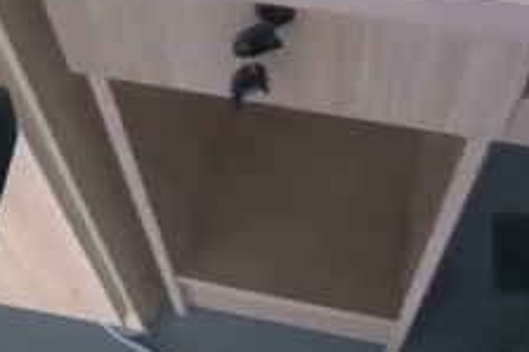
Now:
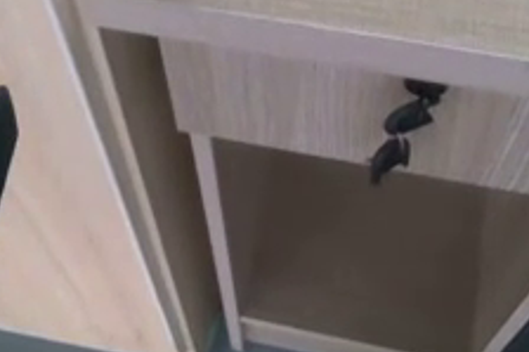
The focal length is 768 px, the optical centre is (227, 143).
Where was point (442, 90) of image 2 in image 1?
[291, 15]
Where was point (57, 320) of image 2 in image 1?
out of view
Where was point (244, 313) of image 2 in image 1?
[179, 272]
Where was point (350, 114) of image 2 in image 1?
[216, 45]
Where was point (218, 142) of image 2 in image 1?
[114, 84]
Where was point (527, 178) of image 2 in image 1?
[390, 106]
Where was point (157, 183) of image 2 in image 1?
[64, 129]
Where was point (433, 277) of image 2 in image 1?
[365, 238]
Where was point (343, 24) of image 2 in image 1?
out of view
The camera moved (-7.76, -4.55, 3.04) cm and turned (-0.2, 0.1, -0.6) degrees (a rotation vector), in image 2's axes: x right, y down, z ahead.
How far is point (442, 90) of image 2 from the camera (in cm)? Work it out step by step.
Match in image 1: (291, 15)
Lens distortion: small
With the camera's turn undone = (291, 15) rotated by (0.2, -0.1, 0.6) degrees = (291, 13)
Disparity in x = 291 − 442 = -151 px
Pixels from centre = 291 − 227 = 64 px
Depth = (focal length × move right − pixels from centre × move ahead) ÷ disparity = (768 × (-7.76) − 64 × 3.04) ÷ (-151) = (-5959.68 − 194.56) ÷ (-151) = -6154.24 ÷ (-151) = 40.8 cm
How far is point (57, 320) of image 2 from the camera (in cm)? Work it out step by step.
Match in image 1: out of view, so can't triangulate
Estimated depth ≈ 85.6 cm
